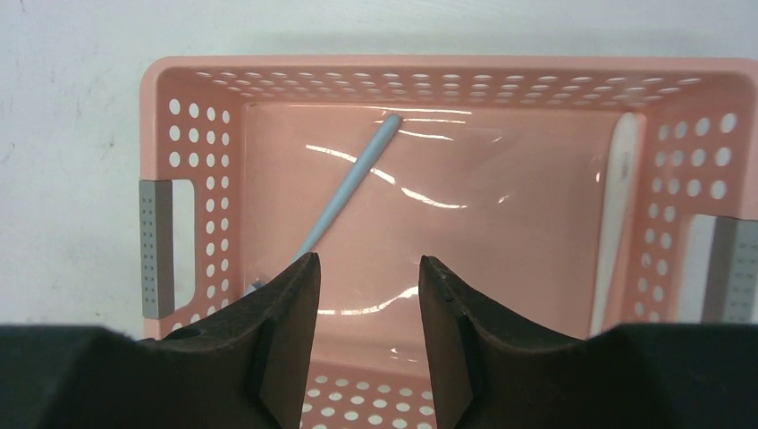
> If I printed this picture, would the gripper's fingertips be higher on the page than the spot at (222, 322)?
Yes.
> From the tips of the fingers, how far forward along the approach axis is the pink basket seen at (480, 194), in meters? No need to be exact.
0.09 meters.
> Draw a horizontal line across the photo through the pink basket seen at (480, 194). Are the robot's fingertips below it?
Yes.
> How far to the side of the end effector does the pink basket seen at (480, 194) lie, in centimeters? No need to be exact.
Close to 7 centimeters right.
